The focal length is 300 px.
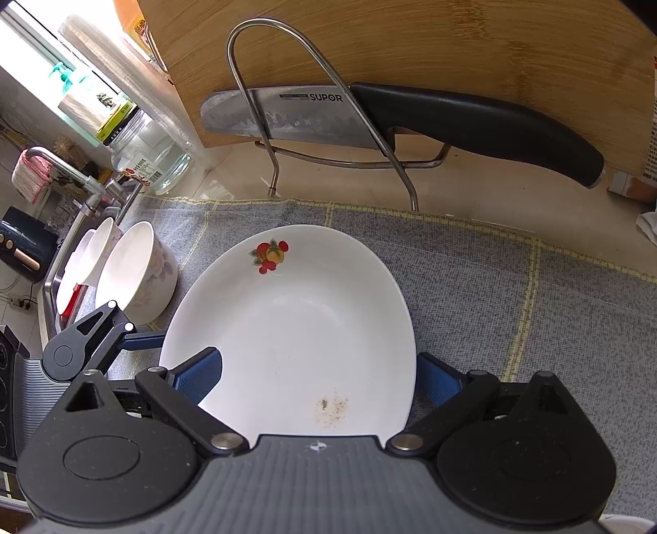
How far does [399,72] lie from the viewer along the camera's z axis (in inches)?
4.96

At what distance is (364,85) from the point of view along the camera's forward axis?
132 mm

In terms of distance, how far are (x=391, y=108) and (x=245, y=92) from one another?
0.332ft

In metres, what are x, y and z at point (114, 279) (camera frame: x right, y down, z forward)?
(-0.226, -0.003, 0.285)

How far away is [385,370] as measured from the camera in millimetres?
128

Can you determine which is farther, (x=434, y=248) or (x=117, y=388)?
(x=434, y=248)

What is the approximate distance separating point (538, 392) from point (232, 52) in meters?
0.215

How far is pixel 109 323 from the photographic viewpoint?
20.2cm

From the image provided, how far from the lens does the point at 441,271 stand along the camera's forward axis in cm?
16.7

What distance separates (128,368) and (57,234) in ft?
3.445

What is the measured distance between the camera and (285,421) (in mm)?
158

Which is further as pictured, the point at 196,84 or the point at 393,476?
the point at 196,84

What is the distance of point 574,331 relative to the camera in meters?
0.115

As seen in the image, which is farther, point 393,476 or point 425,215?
point 425,215

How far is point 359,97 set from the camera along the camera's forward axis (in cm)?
13.6

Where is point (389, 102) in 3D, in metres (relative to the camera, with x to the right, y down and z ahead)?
(0.035, -0.088, 0.129)

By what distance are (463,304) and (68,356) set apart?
0.891 feet
